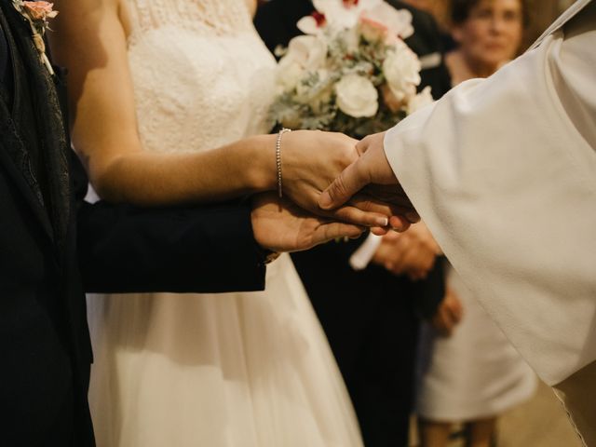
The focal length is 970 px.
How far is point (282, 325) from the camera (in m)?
1.33
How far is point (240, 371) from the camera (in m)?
1.27
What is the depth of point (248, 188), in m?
1.18
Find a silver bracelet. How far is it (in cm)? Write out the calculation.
Position in the image: (279, 159)
Edges: (278, 195), (283, 128)
Size in pixels = sqrt((283 - 278)**2 + (195 - 128)**2) = 67 px
True size ~ 8.0 cm
Distance from the camera = focal length * true size / size in pixels = 970 * 8.0 / 67 = 115.8 cm
